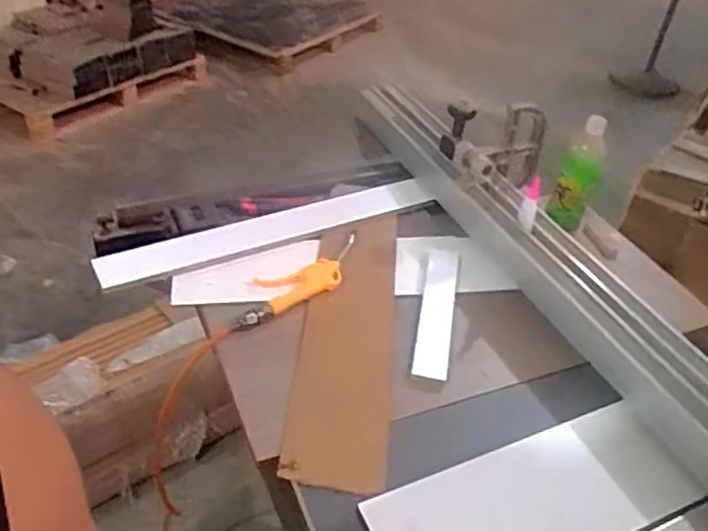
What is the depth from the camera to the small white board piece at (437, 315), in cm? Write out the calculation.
Edges: (445, 250), (428, 379)
True span across the line of sight ≈ 19.6 cm
Apparent span = sqrt((445 - 428)^2 + (379 - 250)^2) = 130 px
Focal length ≈ 650 px
Depth = focal length * true span / apparent span = 650 * 19.6 / 130 = 98.0 cm
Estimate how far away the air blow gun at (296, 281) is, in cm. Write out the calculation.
Edges: (233, 330), (354, 234)
True span across the line of sight ≈ 23.6 cm
Apparent span = sqrt((354 - 233)^2 + (330 - 234)^2) = 154 px
Depth = focal length * true span / apparent span = 650 * 23.6 / 154 = 99.6 cm
